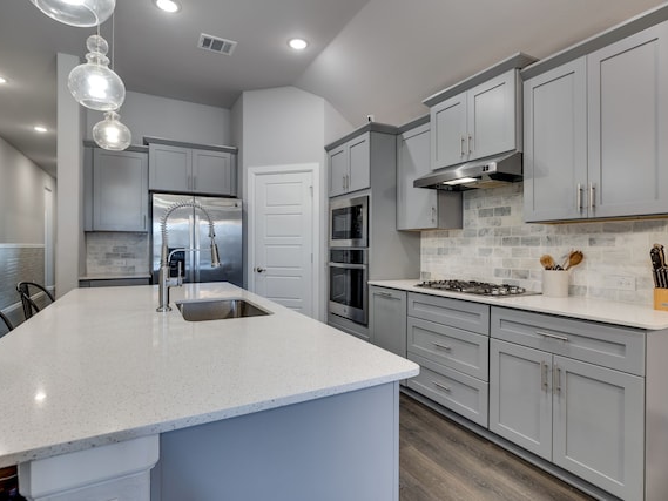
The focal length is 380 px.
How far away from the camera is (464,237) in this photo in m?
3.25

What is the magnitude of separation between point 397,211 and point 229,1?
216cm

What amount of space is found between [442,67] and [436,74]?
0.30ft

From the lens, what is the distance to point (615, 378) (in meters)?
1.65

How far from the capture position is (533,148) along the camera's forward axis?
2.30m

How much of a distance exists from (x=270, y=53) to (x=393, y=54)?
122cm

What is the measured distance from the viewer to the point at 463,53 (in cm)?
277

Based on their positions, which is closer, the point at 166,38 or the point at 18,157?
the point at 166,38

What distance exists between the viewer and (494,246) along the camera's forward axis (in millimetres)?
2970

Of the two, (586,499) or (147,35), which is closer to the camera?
(586,499)

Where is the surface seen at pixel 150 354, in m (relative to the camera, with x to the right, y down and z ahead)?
(-0.54, 0.31, 1.13)

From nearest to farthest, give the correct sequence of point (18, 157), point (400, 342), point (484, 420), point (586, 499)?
point (586, 499), point (484, 420), point (400, 342), point (18, 157)

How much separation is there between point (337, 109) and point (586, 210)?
9.67 feet

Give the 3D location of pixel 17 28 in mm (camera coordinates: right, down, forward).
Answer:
(-2653, -1859, 3228)

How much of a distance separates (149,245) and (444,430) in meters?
3.50

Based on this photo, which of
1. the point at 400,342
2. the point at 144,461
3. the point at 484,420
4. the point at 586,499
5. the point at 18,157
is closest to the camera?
the point at 144,461

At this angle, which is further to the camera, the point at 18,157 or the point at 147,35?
the point at 18,157

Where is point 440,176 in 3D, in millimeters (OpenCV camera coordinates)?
(786, -542, 2750)

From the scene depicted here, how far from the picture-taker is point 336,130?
170 inches

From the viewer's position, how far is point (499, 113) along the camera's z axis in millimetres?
2447

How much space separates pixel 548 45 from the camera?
7.76 ft

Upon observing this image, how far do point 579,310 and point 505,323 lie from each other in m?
0.40

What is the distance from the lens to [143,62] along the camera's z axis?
3.78 metres
